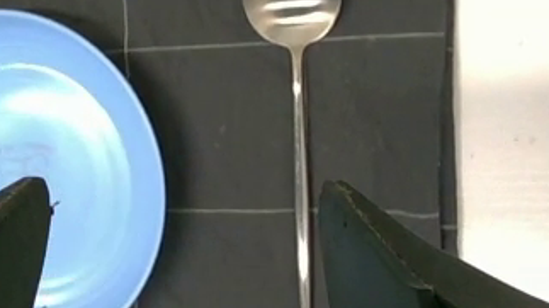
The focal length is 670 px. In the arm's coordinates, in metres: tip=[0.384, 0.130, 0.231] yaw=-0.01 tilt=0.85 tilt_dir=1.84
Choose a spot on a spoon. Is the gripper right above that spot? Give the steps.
Spoon: pixel (295, 46)
Where the gripper would land: (319, 121)
Gap right in the picture ~ -0.012 m
Gap up in the picture ~ 0.038 m
Picture right, in the arm's axes = (cos(yaw), sin(yaw)) = (cos(-0.01), sin(-0.01)) = (1.000, -0.010)
Picture up, in the arm's axes = (-sin(yaw), cos(yaw)) = (0.010, 1.000)
Move = gap right * picture right + gap up * picture up = -0.012 * (1.000, -0.010) + 0.038 * (0.010, 1.000) = (-0.012, 0.038) m
Target = tip + move = (0.384, 0.130) + (-0.012, 0.038) = (0.372, 0.168) m
Length of the move = sqrt((-0.012)**2 + 0.038**2) = 0.040 m
Lined up (within 0.02 m)? 0.040 >= 0.02, so no
